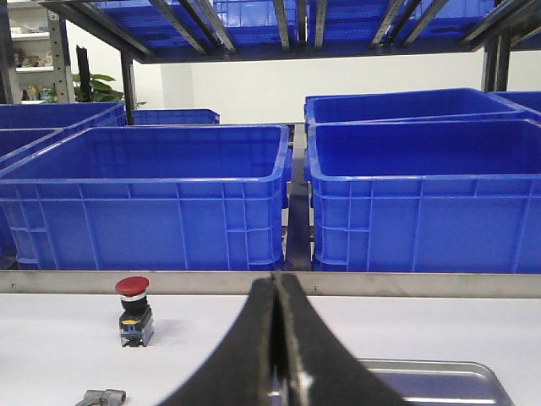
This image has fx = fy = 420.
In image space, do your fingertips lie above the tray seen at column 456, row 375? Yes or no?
yes
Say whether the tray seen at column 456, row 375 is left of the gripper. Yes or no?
no
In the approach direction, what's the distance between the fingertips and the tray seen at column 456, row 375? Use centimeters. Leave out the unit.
23.5
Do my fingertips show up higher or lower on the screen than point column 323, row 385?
higher
